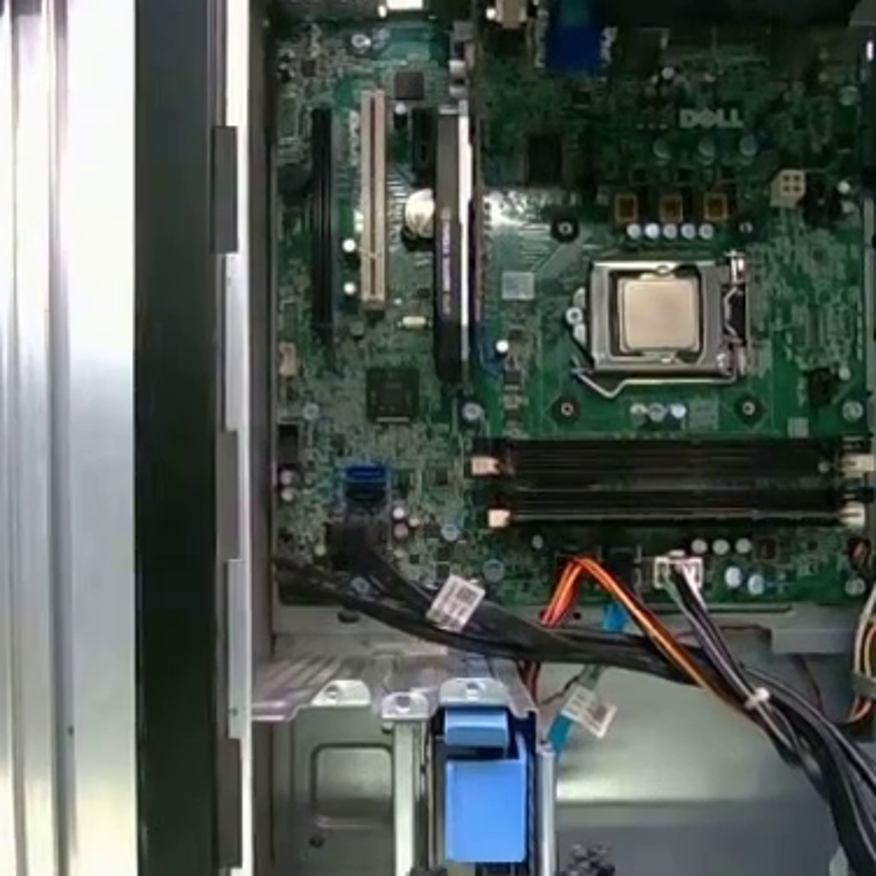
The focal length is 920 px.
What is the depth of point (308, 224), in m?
0.38
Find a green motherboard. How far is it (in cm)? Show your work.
Pixel: (693, 168)
Opposite edges: (279, 311), (868, 317)
Apparent span = sqrt((868 - 279)**2 + (317 - 311)**2) = 589 px
True span ~ 24.4 cm
Distance from the camera = focal length * true span / apparent span = 920 * 24.4 / 589 = 38.1 cm
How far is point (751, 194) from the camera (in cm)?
37.9
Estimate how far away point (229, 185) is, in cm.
22.7
